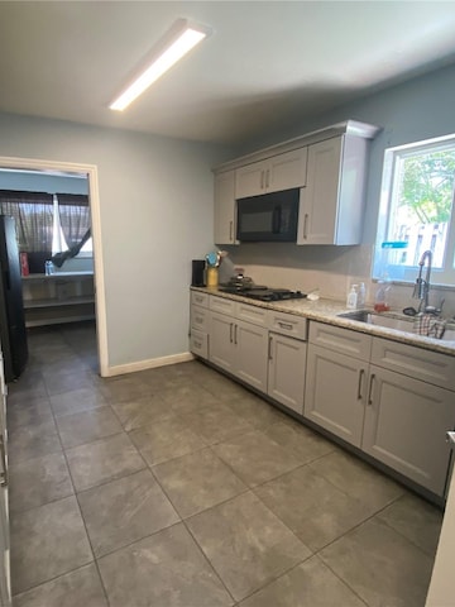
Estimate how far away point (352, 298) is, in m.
2.60
